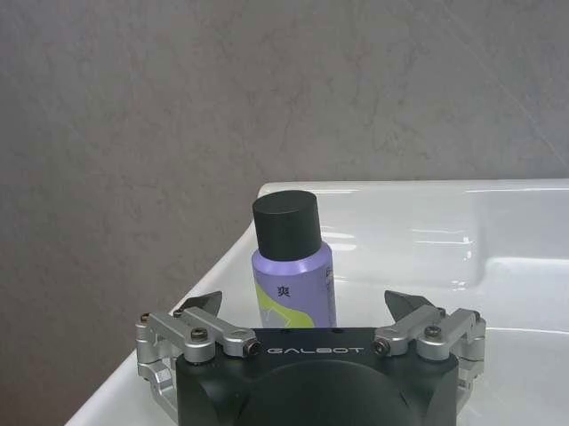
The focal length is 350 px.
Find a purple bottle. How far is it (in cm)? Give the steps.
Pixel: (293, 274)
Opposite edges: (253, 262), (331, 257)
Span in the image = √((331 − 253)² + (262 − 257)²) = 78 px
Actual span ≈ 4.2 cm
Distance from the camera = focal length × actual span / span in the image = 350 × 4.2 / 78 = 18.8 cm
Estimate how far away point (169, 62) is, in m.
0.36
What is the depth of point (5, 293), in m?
0.66
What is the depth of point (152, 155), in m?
0.42
